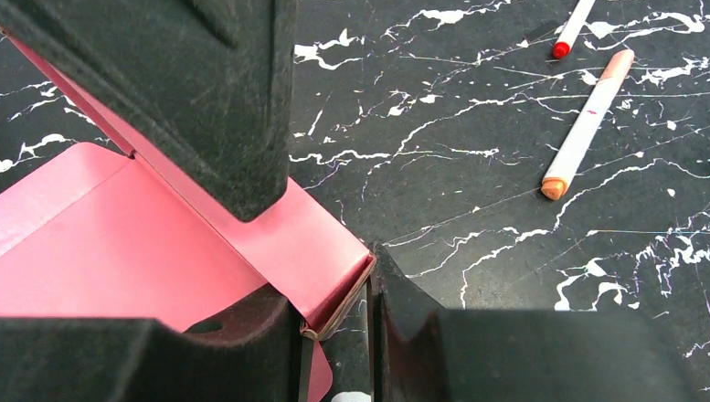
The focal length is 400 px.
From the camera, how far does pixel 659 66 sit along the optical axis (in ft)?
0.843

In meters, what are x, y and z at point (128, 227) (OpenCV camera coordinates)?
(-0.100, 0.012, 0.176)

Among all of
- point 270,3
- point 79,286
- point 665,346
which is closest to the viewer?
point 665,346

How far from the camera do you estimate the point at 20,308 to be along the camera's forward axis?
0.517 ft

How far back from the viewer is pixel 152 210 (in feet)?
0.585

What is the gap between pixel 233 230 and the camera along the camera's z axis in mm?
101

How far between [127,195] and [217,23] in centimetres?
14.5

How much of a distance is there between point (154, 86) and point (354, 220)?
0.132 metres

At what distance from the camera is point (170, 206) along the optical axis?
0.177 m

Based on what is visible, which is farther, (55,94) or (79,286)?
(55,94)

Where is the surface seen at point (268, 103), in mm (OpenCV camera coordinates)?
(-17, -19, 78)

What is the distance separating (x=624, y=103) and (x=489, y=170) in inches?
4.28

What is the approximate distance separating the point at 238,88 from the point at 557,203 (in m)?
0.187

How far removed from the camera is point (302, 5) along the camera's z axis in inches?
9.53

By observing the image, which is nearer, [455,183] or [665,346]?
[665,346]

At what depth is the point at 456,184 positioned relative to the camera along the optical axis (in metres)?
0.205

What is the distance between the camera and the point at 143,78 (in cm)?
6.4

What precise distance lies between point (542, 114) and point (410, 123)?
0.265 feet

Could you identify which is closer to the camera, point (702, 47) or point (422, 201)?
point (422, 201)

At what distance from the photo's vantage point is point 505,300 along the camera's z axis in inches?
7.22

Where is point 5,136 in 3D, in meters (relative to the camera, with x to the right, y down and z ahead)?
(-0.165, -0.030, 0.189)

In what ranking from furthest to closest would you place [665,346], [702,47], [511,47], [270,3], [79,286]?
[702,47]
[511,47]
[79,286]
[270,3]
[665,346]

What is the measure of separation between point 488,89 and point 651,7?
6.31 inches
